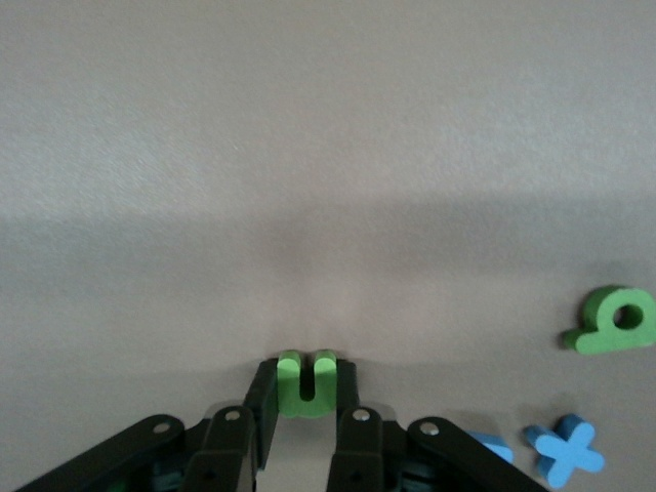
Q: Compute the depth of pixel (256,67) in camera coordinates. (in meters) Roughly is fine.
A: 0.15 metres.
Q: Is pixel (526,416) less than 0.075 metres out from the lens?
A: Nope.
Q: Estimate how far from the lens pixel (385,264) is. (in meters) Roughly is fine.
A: 0.15 metres.
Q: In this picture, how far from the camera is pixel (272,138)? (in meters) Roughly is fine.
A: 0.15 metres.
